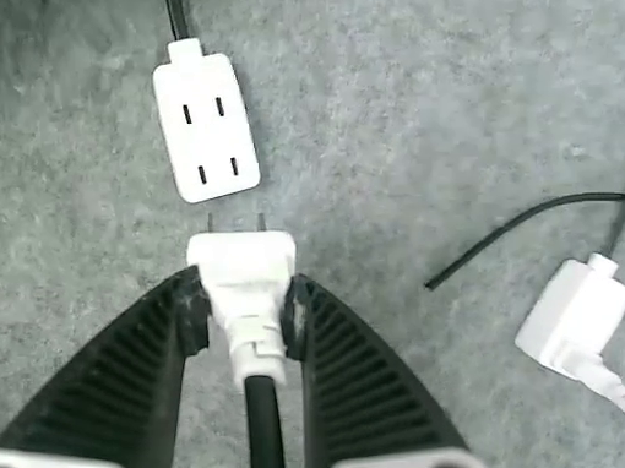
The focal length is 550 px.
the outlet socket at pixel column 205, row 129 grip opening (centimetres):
3.0
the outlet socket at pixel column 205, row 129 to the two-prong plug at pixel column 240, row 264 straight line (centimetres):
8.1
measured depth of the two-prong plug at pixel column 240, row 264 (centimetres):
12.7
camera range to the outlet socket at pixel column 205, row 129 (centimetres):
19.5
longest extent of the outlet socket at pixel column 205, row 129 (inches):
2.2
